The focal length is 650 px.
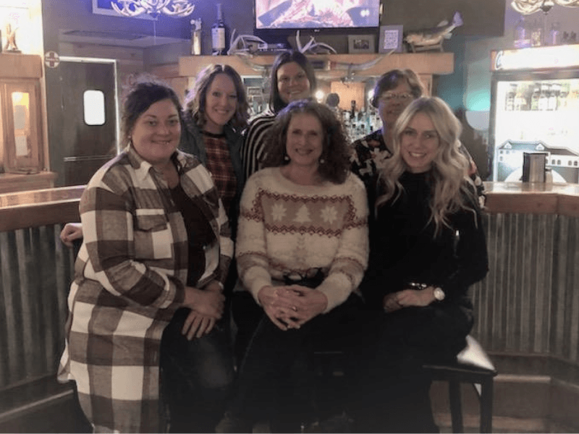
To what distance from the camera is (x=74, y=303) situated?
2135 millimetres

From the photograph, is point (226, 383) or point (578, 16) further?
point (578, 16)

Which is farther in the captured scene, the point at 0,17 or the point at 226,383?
the point at 0,17

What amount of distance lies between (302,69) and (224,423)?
5.24 ft

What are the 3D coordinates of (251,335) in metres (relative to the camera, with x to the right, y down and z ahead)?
(-0.14, 0.43, 2.36)

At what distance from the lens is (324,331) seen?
237cm

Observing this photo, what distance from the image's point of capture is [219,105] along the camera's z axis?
2795 mm

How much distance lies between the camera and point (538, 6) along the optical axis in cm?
485

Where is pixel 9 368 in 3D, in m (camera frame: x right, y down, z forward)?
(-1.07, 0.58, 2.51)

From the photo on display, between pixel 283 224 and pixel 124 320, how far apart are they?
688mm

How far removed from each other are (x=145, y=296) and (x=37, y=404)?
0.88 m

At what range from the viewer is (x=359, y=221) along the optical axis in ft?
8.08

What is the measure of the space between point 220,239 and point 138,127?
0.50m

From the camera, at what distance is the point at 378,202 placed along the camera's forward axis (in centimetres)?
243

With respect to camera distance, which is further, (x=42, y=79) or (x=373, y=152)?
(x=42, y=79)

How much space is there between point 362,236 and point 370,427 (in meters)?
0.69

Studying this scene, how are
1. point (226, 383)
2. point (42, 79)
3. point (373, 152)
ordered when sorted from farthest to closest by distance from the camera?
1. point (42, 79)
2. point (373, 152)
3. point (226, 383)

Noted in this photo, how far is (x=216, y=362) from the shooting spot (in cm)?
217

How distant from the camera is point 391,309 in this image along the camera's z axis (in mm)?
2395

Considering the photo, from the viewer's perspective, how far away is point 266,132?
283cm

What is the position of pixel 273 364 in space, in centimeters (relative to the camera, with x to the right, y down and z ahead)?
(-6, 51, 225)

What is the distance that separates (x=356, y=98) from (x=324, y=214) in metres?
3.80

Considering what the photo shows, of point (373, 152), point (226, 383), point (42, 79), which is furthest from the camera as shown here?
point (42, 79)
